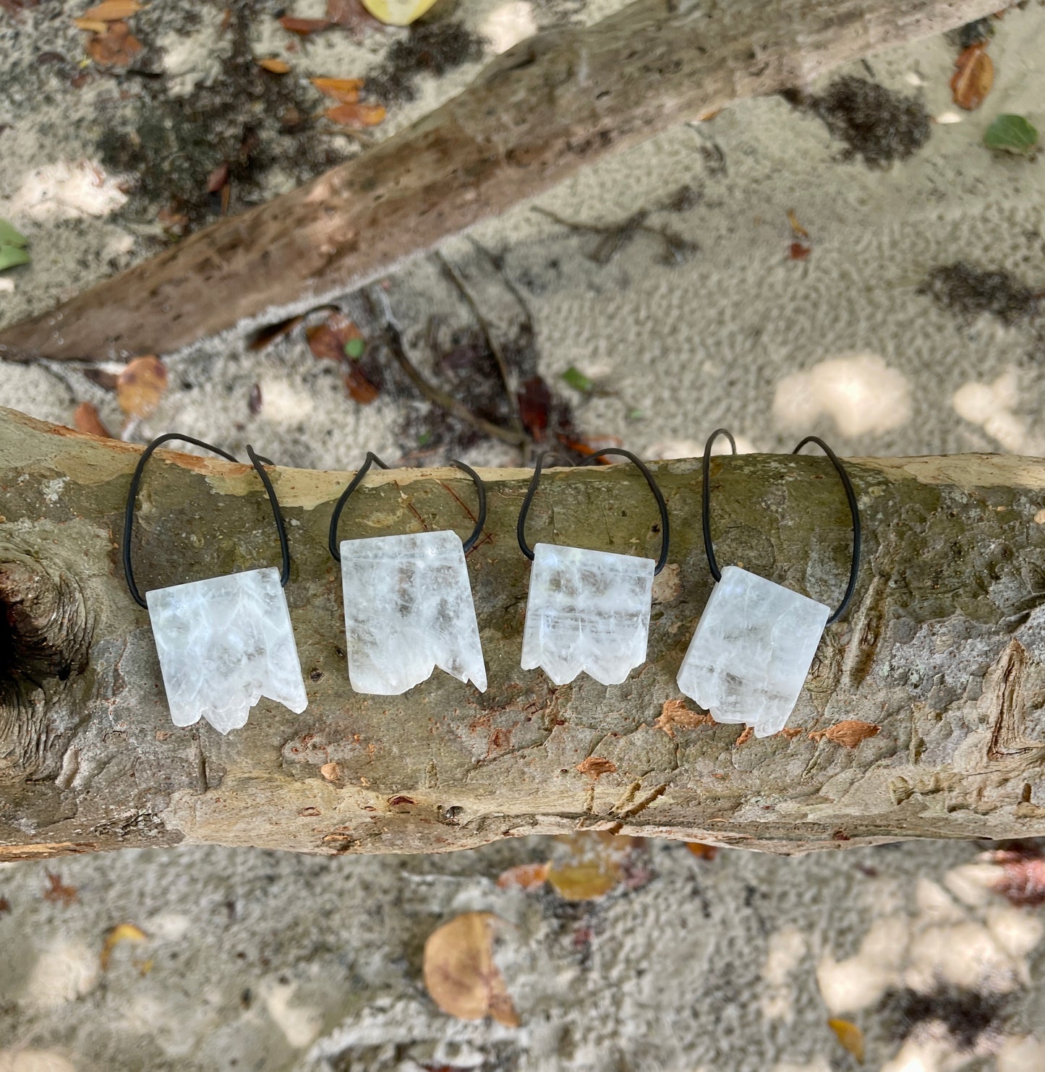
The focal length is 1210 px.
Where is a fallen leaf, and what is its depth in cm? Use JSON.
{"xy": [467, 970], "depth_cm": 49.3}
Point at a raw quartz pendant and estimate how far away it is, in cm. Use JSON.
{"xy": [751, 652], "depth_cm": 33.8}
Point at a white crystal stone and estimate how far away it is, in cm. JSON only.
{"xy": [226, 648], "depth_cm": 33.5}
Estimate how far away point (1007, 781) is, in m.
0.351
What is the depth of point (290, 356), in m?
0.583
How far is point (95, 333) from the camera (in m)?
0.549
